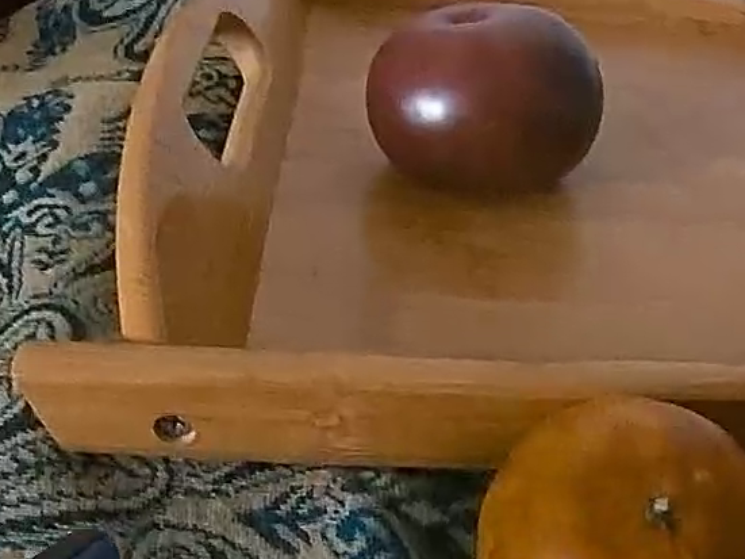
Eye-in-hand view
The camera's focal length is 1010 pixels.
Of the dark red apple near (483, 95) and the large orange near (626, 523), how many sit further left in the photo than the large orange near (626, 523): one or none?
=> one
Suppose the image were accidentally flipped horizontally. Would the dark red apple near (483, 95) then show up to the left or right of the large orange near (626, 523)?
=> right
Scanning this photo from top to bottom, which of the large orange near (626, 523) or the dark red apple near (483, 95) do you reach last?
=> the large orange
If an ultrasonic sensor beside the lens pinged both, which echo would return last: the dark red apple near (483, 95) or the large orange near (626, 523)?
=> the dark red apple
